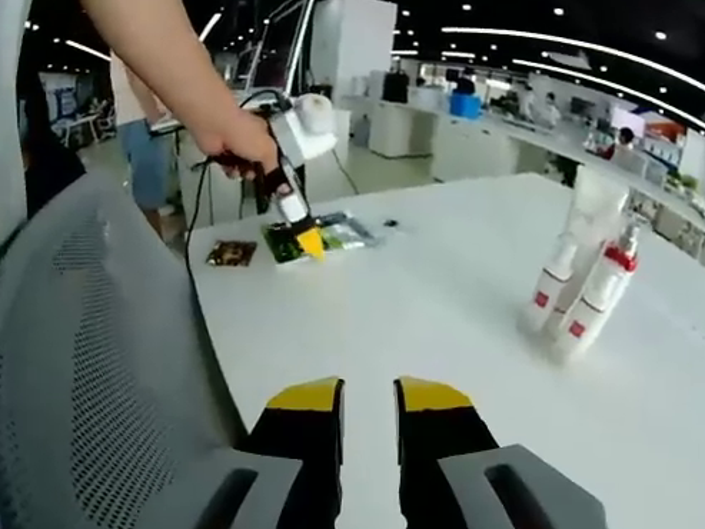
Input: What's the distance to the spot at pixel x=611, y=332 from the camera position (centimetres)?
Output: ~28.8 centimetres.
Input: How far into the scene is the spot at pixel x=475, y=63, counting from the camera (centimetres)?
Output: ~466.6 centimetres.
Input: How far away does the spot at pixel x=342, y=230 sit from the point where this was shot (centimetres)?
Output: ~46.4 centimetres.
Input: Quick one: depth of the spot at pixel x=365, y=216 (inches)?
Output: ~20.5 inches.
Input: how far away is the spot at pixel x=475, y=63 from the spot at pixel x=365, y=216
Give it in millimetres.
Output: ~6167 millimetres.
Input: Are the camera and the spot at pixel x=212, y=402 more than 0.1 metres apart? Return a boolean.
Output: True
